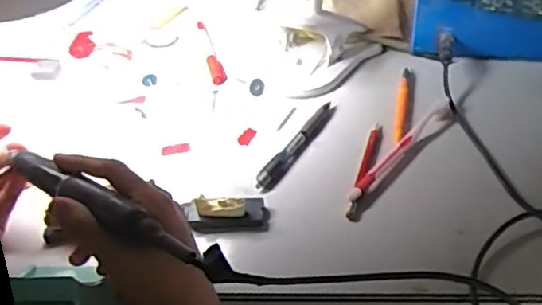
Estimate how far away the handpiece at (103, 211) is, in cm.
46.1
